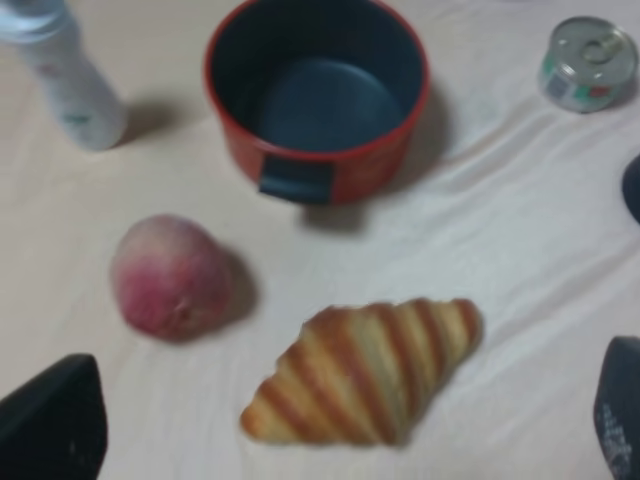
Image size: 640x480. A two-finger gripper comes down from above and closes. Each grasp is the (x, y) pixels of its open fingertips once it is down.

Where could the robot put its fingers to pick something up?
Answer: [[353, 303], [376, 457]]

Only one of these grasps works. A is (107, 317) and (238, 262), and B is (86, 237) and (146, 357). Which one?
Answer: A

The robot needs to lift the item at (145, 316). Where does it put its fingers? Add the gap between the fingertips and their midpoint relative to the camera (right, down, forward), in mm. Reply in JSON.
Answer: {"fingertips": [[96, 309], [236, 242]], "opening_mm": 89, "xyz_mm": [-89, 22, 361]}

